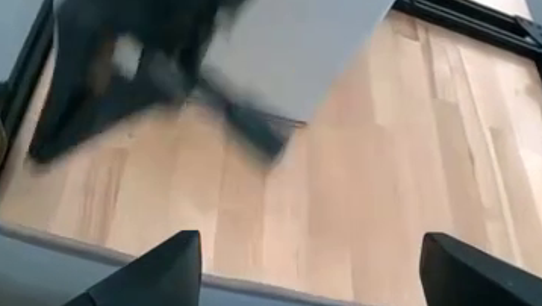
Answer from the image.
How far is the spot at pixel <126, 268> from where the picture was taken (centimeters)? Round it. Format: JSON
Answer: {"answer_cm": 8}
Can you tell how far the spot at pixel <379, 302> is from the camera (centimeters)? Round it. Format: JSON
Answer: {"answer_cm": 48}
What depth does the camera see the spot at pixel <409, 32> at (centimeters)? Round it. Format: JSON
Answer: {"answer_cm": 77}
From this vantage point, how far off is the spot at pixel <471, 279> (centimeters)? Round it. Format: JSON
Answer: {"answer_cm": 8}
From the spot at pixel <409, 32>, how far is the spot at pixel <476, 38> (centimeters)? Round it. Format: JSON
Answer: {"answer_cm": 15}
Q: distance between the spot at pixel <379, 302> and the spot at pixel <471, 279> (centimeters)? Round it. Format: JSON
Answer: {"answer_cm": 43}
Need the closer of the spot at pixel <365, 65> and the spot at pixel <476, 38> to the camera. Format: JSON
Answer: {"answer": "spot at pixel <365, 65>"}
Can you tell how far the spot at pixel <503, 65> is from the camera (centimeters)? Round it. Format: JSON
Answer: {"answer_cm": 82}
